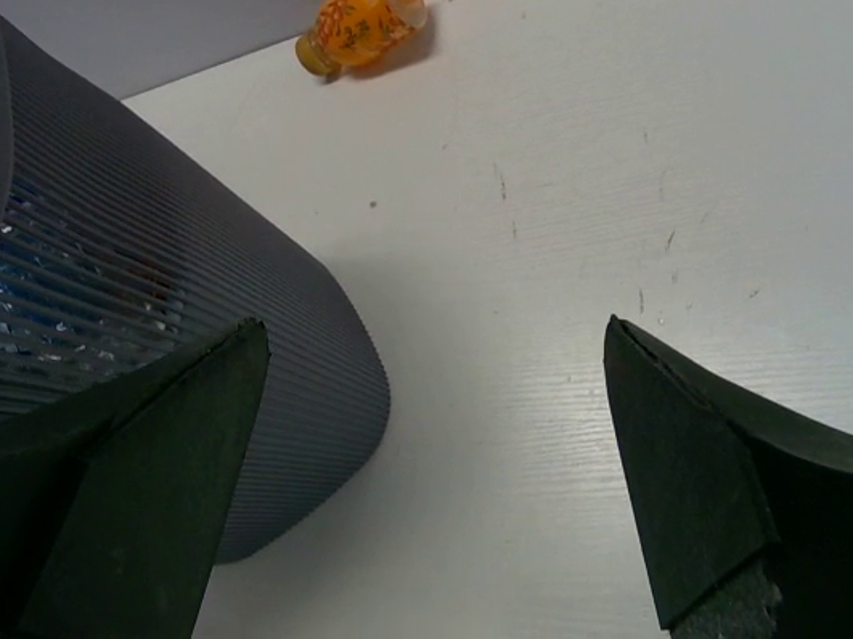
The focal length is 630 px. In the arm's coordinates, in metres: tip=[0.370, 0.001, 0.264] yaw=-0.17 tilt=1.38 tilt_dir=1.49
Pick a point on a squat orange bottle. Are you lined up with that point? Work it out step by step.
Squat orange bottle: pixel (376, 12)
Going straight down, the gripper lands at: (633, 477)
Offset right in the picture ≈ -0.147 m
Offset up in the picture ≈ 0.355 m
Picture right, in the arm's axes = (cos(yaw), sin(yaw)) = (cos(-0.17), sin(-0.17)) = (0.986, -0.169)
Picture up, in the arm's axes = (-sin(yaw), cos(yaw)) = (0.169, 0.986)
Move = offset right × picture right + offset up × picture up = -0.147 × (0.986, -0.169) + 0.355 × (0.169, 0.986) = (-0.085, 0.375) m
Goal = tip + move = (0.370, 0.001) + (-0.085, 0.375) = (0.285, 0.376) m
Length of the move = √((-0.085)² + 0.375²) = 0.385 m
Lined up (within 0.02 m)? 0.385 ≥ 0.02, so no
